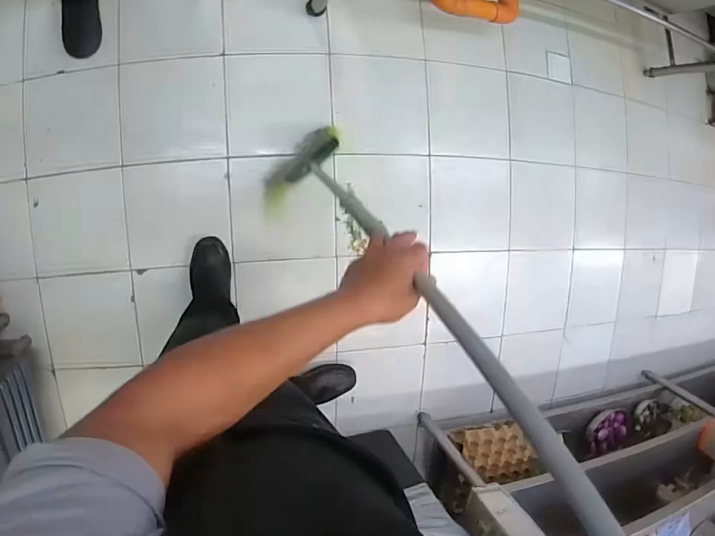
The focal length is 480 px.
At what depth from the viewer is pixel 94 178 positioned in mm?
1222

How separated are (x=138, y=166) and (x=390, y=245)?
0.937 m

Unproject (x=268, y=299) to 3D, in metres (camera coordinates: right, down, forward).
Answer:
(-0.253, 0.088, 1.347)

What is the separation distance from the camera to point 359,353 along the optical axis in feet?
5.052

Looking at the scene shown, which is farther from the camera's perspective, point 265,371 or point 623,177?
point 623,177

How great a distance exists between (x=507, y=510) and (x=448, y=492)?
380 millimetres

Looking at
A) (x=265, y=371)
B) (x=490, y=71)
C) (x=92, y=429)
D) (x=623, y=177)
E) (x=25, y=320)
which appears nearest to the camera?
(x=92, y=429)

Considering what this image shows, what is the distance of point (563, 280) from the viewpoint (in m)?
1.731

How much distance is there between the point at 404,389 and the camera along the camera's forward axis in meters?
1.615

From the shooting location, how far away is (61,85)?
1119mm

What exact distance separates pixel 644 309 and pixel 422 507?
1.466 metres

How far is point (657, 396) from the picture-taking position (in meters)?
1.907

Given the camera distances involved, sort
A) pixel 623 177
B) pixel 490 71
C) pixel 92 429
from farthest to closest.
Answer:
pixel 623 177, pixel 490 71, pixel 92 429

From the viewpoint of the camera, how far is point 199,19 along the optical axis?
121.3 cm

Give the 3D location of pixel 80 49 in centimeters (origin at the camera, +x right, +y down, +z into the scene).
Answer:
(-75.3, -65.4, 110.2)

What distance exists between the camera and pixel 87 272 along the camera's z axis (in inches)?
49.45

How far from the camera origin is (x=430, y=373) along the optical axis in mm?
1658

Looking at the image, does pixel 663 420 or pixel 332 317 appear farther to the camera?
pixel 663 420

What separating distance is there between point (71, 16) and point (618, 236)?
2.079 m

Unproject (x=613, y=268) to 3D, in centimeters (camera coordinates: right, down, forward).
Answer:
(107.0, -1.7, 178.6)

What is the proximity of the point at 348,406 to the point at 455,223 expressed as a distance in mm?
694

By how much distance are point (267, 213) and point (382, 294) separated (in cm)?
84.4
